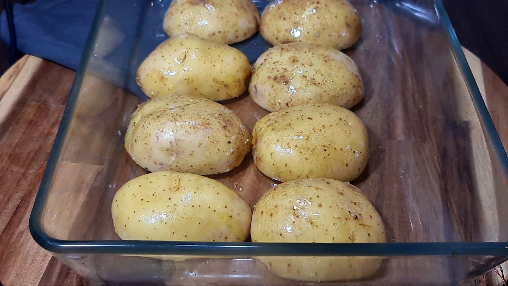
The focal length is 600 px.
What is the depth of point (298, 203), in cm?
37.8
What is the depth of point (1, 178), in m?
0.440
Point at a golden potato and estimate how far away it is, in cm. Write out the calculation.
Pixel: (179, 210)
Opposite edges: (112, 204), (250, 214)
Size in pixels = sqrt((250 - 112)**2 + (214 - 204)**2) = 138 px
Physical size ~ 8.8 cm
Depth = focal length * physical size / size in pixels = 600 * 8.8 / 138 = 38.3 cm
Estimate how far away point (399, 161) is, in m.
0.461
